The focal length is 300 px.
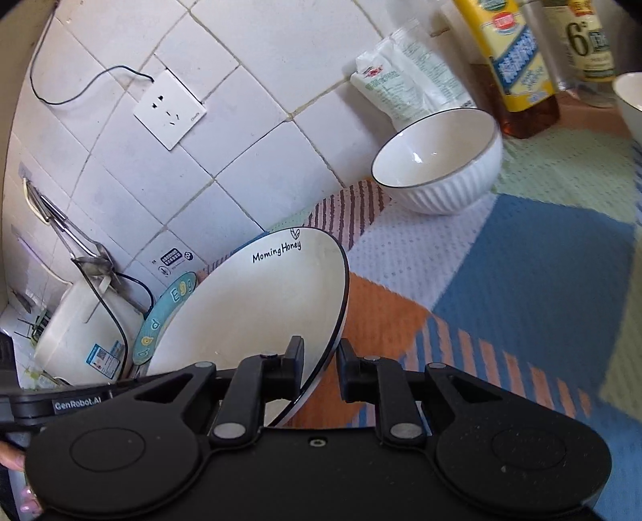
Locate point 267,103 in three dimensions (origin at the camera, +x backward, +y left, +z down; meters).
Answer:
(-0.316, 0.060, -0.211)

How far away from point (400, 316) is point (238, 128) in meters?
0.305

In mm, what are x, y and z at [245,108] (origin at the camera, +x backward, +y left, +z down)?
(-322, 88, -209)

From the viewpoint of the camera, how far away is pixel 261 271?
23.7 centimetres

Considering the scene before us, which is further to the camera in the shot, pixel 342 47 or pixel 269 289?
pixel 342 47

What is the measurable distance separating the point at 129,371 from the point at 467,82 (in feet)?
2.352

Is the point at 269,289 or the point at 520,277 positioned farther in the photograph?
the point at 269,289

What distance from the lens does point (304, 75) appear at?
28.7 cm

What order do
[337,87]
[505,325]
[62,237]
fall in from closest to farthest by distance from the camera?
[505,325]
[337,87]
[62,237]

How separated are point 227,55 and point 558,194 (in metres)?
0.367

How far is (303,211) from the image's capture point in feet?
1.359

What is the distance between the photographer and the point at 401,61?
0.783ft

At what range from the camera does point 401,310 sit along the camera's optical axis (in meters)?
0.207

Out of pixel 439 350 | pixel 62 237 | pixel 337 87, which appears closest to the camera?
pixel 439 350

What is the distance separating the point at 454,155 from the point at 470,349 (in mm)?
180

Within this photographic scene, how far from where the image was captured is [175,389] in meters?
0.079

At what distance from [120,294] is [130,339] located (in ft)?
0.419

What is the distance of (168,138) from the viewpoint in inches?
13.79

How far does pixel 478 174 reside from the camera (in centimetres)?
17.4

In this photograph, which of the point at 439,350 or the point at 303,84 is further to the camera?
the point at 303,84

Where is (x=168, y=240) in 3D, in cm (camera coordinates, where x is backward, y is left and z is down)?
(-50.0, 27.3, -6.8)

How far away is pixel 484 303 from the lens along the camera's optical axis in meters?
0.166

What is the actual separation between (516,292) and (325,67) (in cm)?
29.7
